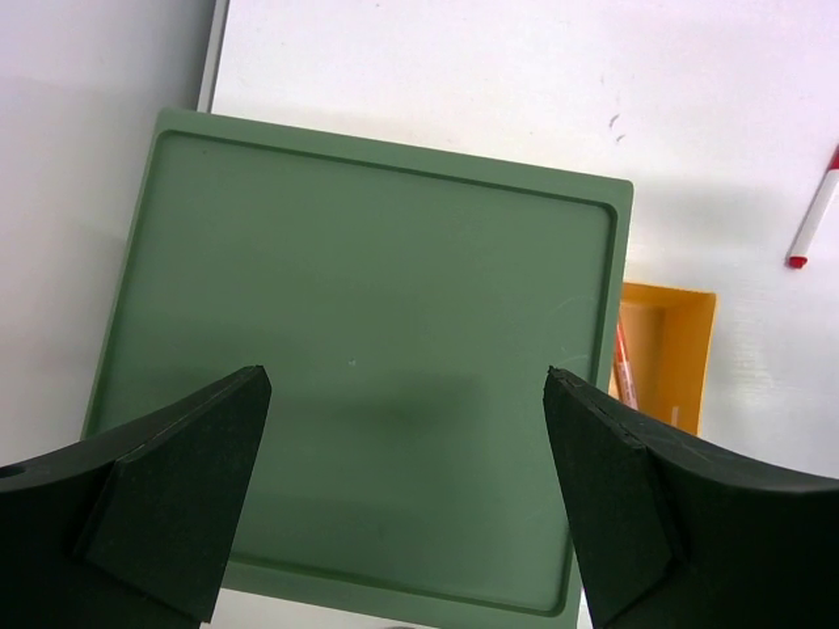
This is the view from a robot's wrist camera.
Q1. Fingers closer to the green container at (407, 287) or the yellow container at (669, 321)?
A1. the green container

